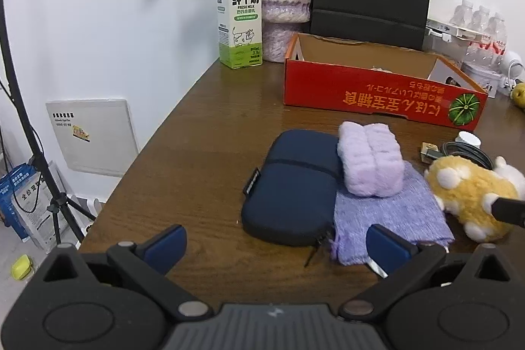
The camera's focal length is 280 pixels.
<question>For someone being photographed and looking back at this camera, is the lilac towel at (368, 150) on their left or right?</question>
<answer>left</answer>
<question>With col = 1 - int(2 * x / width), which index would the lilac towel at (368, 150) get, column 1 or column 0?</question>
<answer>column 0</answer>
